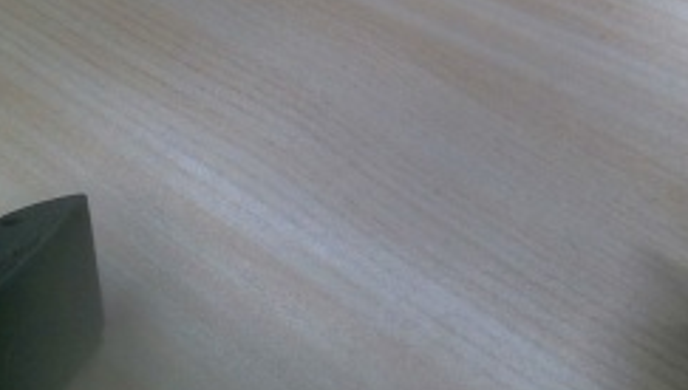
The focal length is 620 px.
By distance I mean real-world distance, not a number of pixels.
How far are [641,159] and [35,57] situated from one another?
11.6 centimetres

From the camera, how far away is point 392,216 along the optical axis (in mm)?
105

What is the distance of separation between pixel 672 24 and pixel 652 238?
49 mm

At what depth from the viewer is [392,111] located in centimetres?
11.4

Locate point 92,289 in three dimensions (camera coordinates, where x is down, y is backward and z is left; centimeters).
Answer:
(1.3, -8.2, 3.3)

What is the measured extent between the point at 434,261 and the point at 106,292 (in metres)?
0.05

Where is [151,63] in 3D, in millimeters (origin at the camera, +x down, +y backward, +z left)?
(-26, -119, 37)

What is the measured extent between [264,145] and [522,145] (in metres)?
0.05

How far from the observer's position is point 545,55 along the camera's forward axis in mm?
120

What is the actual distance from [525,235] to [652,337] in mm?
25

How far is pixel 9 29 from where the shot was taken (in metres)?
0.12

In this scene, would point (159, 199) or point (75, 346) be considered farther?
point (159, 199)

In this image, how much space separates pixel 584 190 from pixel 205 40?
0.08 meters

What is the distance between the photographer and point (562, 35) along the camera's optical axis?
0.400 feet

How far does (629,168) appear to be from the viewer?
10.9 centimetres

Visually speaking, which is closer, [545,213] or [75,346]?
[75,346]

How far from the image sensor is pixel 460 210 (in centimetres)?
10.5

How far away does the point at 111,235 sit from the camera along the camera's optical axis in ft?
0.34

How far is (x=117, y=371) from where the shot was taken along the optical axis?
94 mm

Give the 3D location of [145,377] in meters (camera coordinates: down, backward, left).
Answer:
(0.028, -0.093, 0.030)
